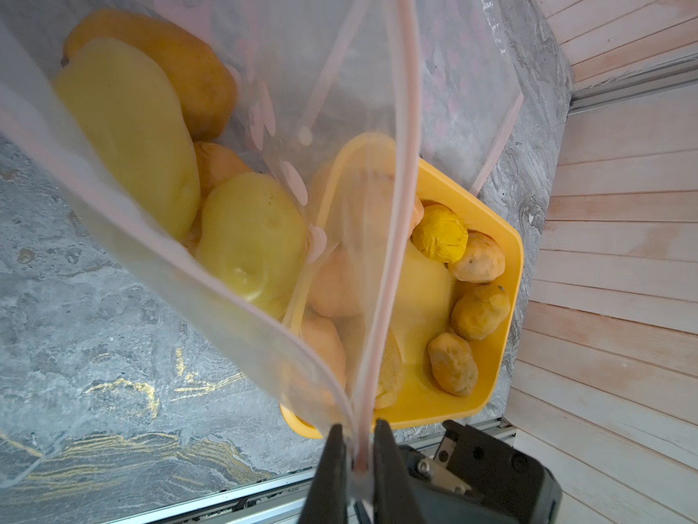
The camera sees the yellow tray at (504, 326) at a depth of 409 mm.
Seen from the camera, of point (602, 243) and point (39, 502) the further one is point (602, 243).
In camera coordinates, point (178, 350) has a depth of 241 mm.
